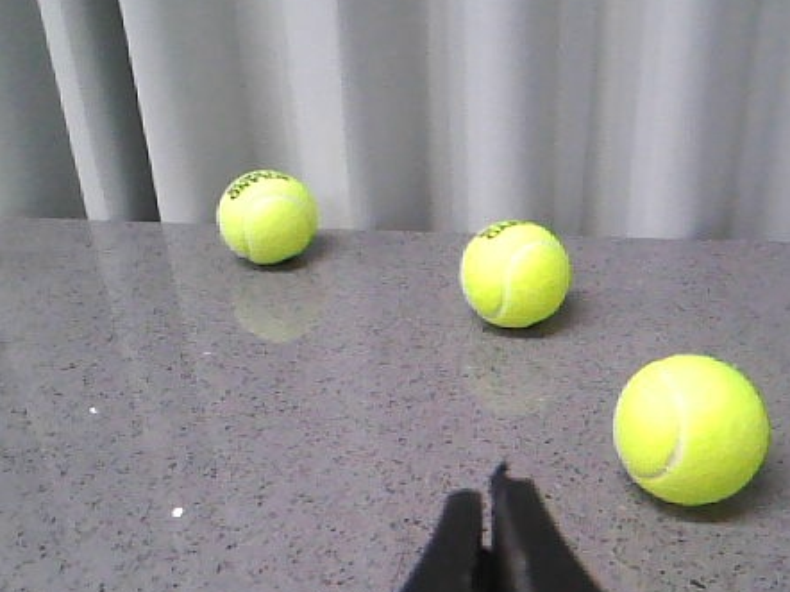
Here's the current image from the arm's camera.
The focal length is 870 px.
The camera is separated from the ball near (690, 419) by 0.365 m.
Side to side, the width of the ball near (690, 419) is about 0.066 m.
